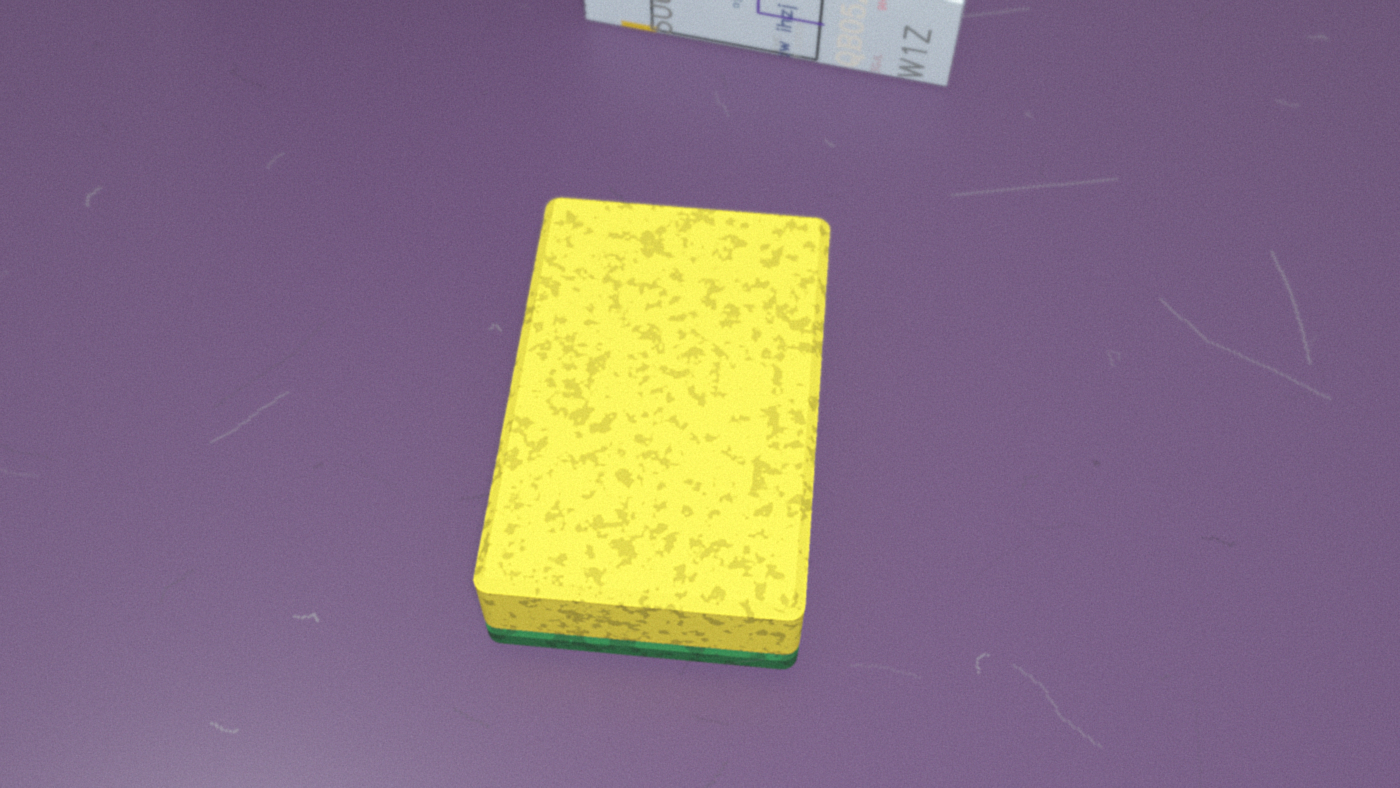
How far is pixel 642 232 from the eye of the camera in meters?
0.301

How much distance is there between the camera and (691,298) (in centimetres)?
29.3

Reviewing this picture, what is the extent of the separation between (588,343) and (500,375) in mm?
33

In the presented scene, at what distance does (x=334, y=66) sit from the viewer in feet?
1.178

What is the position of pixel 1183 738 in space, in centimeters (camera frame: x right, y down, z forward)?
(8.6, 6.1, 27.1)

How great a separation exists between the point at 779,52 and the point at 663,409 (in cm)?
11.9

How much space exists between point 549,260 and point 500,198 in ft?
0.152

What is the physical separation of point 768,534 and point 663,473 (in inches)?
0.87

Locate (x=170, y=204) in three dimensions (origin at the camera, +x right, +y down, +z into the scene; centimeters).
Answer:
(-11.7, -4.2, 33.6)

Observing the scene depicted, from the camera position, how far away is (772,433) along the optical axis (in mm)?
276

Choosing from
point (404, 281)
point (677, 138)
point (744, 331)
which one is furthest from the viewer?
point (677, 138)

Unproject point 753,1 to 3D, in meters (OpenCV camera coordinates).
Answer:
(0.012, -0.090, 0.349)

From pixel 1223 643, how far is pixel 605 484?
0.118 m

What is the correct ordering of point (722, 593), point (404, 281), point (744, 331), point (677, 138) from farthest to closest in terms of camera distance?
point (677, 138), point (404, 281), point (744, 331), point (722, 593)

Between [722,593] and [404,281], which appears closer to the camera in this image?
[722,593]

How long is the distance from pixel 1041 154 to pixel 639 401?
0.123m

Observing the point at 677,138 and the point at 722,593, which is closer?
the point at 722,593

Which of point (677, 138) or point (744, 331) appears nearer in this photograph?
point (744, 331)

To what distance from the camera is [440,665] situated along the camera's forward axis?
0.278 meters

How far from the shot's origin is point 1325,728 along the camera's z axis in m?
0.273

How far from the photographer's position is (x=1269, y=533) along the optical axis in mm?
294

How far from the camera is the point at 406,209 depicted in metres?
0.336

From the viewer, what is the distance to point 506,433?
0.909 feet
